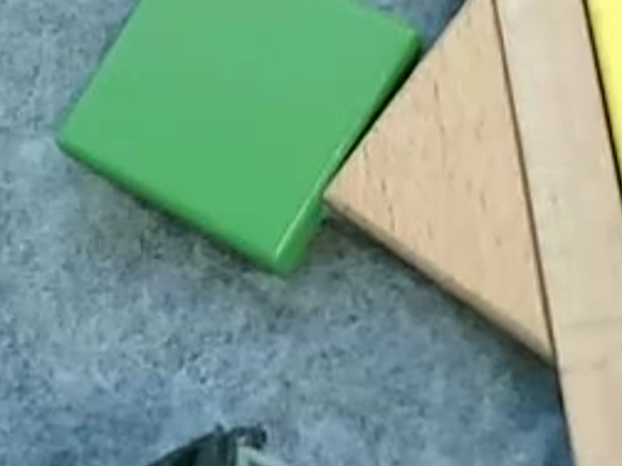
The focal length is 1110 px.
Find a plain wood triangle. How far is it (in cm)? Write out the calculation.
Pixel: (452, 191)
Edge pixels: (326, 199), (518, 167)
Size in pixels = sqrt((518 - 326)^2 + (199 - 167)^2) = 195 px
Real size: about 2.4 cm
Distance = focal length * real size / size in pixels = 1110 * 2.4 / 195 = 13.7 cm
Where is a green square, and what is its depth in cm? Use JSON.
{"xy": [238, 97], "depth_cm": 14.5}
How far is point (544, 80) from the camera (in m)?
0.136
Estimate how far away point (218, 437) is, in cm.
13.2
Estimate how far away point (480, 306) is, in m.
0.136
